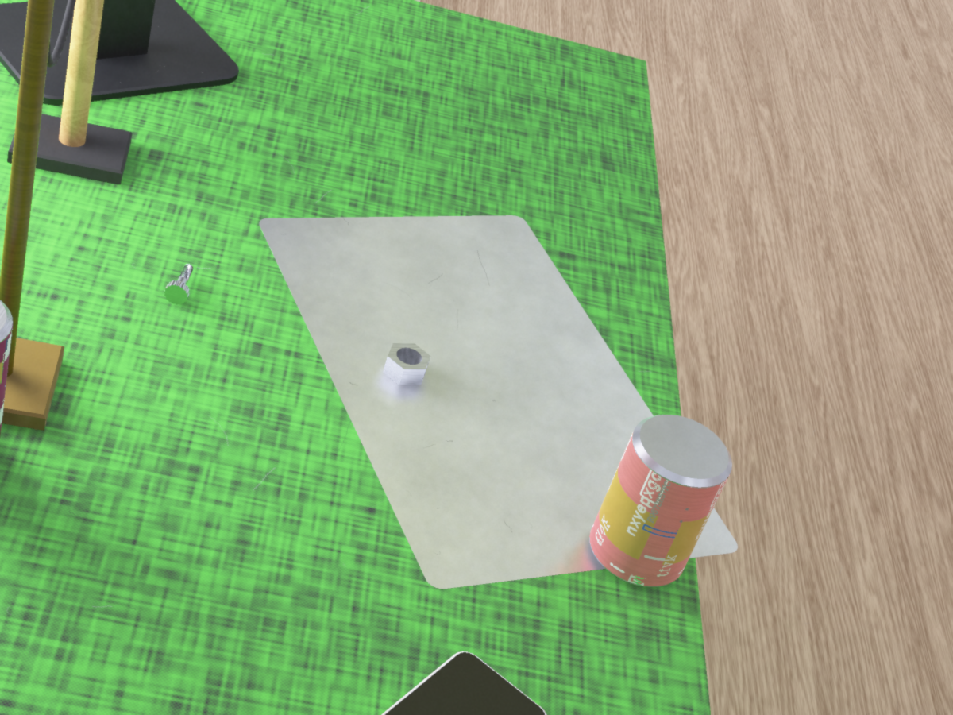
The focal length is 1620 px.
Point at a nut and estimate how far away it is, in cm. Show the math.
Position in the image: (407, 364)
Edge pixels: (387, 357), (426, 370)
Size in the image = sqrt((426 - 387)^2 + (370 - 357)^2) = 41 px
Physical size ≈ 3.3 cm
Distance = focal length * physical size / size in the image = 1620 * 3.3 / 41 = 130.4 cm
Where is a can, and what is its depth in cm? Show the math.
Position in the image: (660, 500)
Edge pixels: (620, 579), (696, 421)
Size in the image = sqrt((696 - 620)^2 + (579 - 421)^2) = 175 px
Physical size ≈ 12.7 cm
Distance = focal length * physical size / size in the image = 1620 * 12.7 / 175 = 117.6 cm
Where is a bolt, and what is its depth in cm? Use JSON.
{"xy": [179, 287], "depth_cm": 128.3}
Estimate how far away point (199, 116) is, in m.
1.519
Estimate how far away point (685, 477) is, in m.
1.115
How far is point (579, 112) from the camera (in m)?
1.721
